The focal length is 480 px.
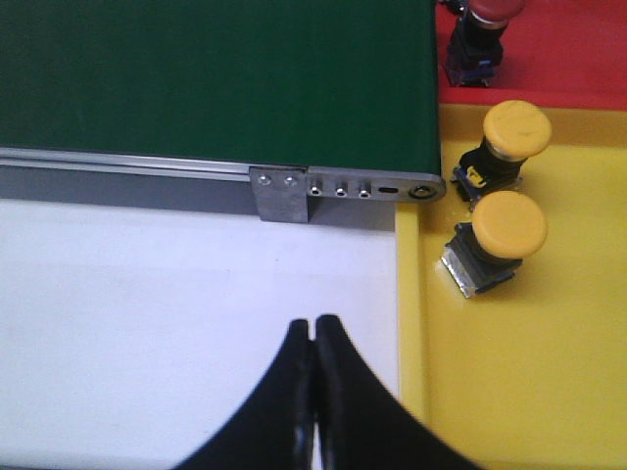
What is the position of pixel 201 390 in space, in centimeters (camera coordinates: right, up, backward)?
(-6.5, -10.0, -29.1)

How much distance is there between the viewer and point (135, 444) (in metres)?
0.279

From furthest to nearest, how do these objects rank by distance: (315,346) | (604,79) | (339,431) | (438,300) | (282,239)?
(604,79) → (282,239) → (438,300) → (315,346) → (339,431)

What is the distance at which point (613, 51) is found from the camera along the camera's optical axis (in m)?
0.395

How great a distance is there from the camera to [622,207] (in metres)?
0.336

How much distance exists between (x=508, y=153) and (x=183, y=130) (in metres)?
0.187

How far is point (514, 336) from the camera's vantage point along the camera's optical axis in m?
0.301

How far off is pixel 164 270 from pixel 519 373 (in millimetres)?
233

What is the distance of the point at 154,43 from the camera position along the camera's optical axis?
312 millimetres

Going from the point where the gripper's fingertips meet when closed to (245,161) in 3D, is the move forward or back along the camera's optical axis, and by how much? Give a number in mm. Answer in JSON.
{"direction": "forward", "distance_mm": 160}

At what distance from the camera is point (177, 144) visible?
11.06 inches

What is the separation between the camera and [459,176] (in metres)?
0.326

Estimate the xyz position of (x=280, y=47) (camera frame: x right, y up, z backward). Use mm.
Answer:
(-19, 113, -311)

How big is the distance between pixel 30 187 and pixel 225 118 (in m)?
0.166

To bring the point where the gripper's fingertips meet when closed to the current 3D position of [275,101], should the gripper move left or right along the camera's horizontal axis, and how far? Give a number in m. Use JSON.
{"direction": "left", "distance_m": 0.024}

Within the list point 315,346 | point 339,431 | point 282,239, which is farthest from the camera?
point 282,239

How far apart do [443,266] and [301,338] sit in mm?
239

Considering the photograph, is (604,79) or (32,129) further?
(604,79)

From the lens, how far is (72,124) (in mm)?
287

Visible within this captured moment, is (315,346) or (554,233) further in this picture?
(554,233)

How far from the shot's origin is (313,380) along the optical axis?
88mm

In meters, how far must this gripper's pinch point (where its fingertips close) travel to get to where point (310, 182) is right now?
0.173

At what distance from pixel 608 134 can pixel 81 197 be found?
0.380 meters

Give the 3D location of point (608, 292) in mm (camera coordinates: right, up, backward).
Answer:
(191, -44, -311)

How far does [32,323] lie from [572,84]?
425 mm

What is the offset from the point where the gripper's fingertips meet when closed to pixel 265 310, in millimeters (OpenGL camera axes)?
(-32, -24, -195)
